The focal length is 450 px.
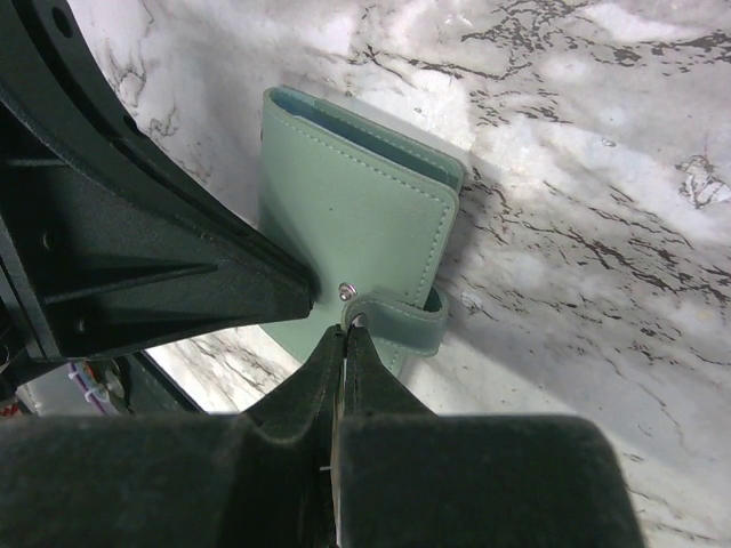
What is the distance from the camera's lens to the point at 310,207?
14.9cm

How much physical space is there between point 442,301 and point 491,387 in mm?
37

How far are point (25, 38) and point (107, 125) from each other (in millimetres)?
27

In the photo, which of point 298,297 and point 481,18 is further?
point 298,297

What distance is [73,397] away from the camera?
1.829 ft

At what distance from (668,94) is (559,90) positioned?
2.3 centimetres

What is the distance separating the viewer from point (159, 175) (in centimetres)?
13.8

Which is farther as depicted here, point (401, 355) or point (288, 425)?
point (401, 355)

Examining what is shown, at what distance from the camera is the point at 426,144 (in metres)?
0.132

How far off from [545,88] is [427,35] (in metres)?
0.035

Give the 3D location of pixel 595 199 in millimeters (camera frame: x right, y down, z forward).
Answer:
(56, -19, 110)

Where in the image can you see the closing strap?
(406, 320)

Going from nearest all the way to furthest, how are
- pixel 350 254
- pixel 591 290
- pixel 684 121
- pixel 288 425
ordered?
1. pixel 288 425
2. pixel 684 121
3. pixel 591 290
4. pixel 350 254

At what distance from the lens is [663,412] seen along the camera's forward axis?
0.121 m

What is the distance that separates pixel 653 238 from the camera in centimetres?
10.6

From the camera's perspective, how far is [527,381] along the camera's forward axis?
144 millimetres

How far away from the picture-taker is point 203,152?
7.95 inches

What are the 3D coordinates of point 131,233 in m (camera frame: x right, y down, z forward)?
(-0.072, -0.013, 0.134)
